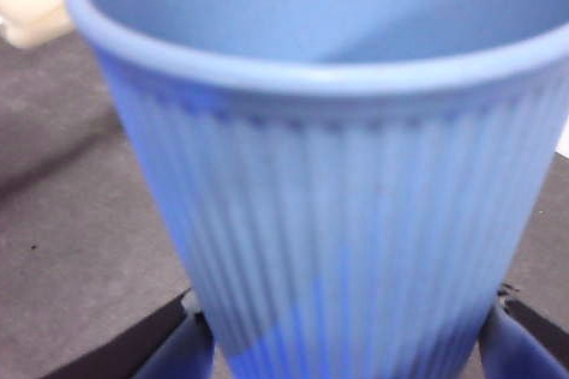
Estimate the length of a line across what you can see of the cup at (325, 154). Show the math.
Physical size ~ 6.2 cm
Edge pixels: (97, 58), (520, 237)
Size in pixels = sqrt((520 - 97)**2 + (237 - 58)**2) = 459 px
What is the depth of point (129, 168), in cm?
47.7
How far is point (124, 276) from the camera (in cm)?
40.7
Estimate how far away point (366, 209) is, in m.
0.061
